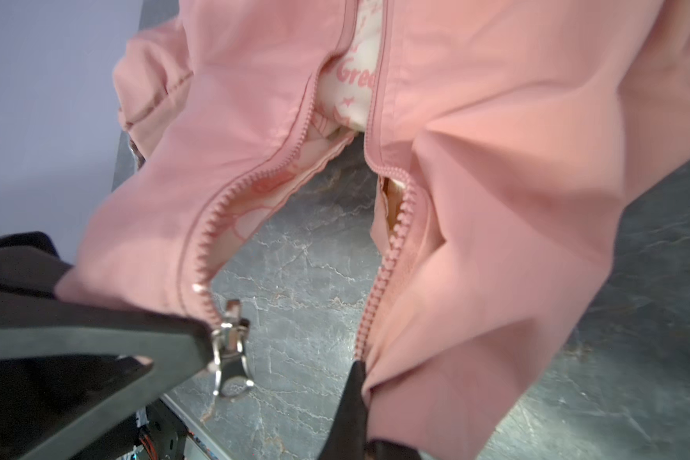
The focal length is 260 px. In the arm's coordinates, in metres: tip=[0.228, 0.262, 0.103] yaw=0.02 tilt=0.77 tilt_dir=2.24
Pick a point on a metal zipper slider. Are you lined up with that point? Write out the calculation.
Metal zipper slider: at (237, 327)
Spot straight below the gripper: (436, 321)
Gap right in the image ≈ -0.036 m
Gap up in the image ≈ 0.017 m (as if seen from straight overhead; perspective puts the point's pixel below the landing spot)
Image right, in the arm's axes = (cos(yaw), sin(yaw)) = (cos(0.02), sin(0.02)) = (1.000, 0.020)
Image up, in the arm's axes = (-sin(yaw), cos(yaw)) = (-0.020, 1.000)
Move = gap right × image right + gap up × image up = -0.036 × (1.000, 0.020) + 0.017 × (-0.020, 1.000) = (-0.036, 0.016) m
Goal = tip + move = (0.228, 0.262) + (-0.036, 0.016) = (0.192, 0.278) m
Length of the move = √((-0.036)² + 0.016²) = 0.039 m
Lined up (within 0.02 m)? 0.039 ≥ 0.02, so no
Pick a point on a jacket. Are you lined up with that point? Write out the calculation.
Jacket: at (541, 106)
Spot straight below the gripper: (436, 321)
Gap right in the image ≈ 0.062 m
Gap up in the image ≈ 0.097 m
Image right, in the arm's axes = (cos(yaw), sin(yaw)) = (cos(0.02), sin(0.02)) = (1.000, 0.020)
Image up, in the arm's axes = (-sin(yaw), cos(yaw)) = (-0.020, 1.000)
Move = gap right × image right + gap up × image up = 0.062 × (1.000, 0.020) + 0.097 × (-0.020, 1.000) = (0.060, 0.098) m
Goal = tip + move = (0.228, 0.262) + (0.060, 0.098) = (0.288, 0.360) m
Length of the move = √(0.060² + 0.098²) = 0.115 m
Lined up (within 0.02 m)? 0.115 ≥ 0.02, so no
